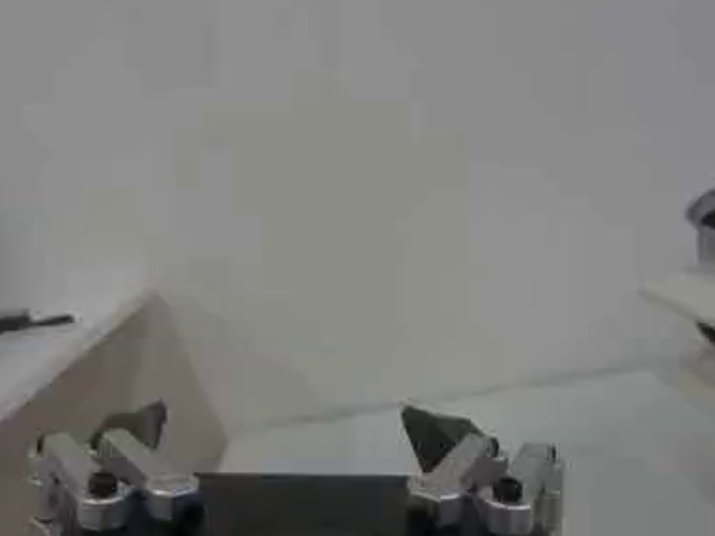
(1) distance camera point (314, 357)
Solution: 740 mm
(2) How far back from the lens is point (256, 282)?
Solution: 723 mm
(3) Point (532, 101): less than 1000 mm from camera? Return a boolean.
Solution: true
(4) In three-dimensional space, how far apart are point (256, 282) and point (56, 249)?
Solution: 257 mm
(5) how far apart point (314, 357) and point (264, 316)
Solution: 78 mm
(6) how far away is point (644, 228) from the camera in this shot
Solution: 694 mm
